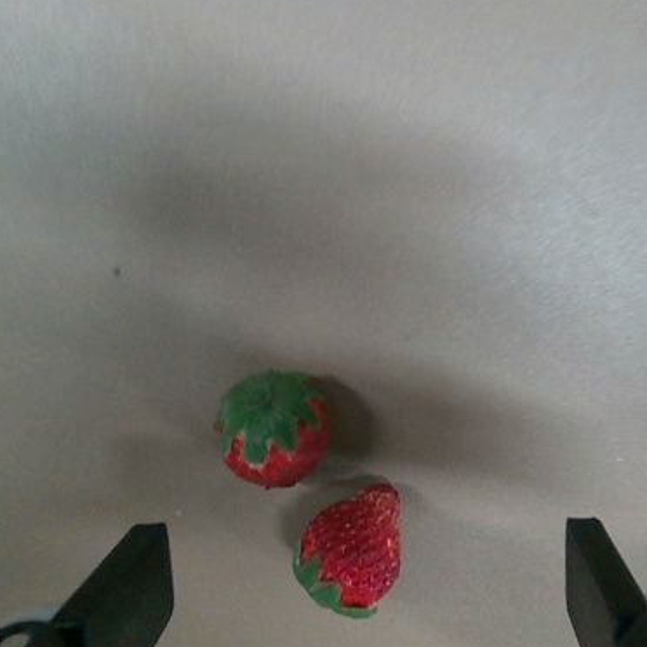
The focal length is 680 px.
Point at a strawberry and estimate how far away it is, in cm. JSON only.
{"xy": [346, 555], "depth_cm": 18.4}
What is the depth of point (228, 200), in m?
0.197
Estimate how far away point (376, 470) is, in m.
0.208
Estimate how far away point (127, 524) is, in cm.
21.1
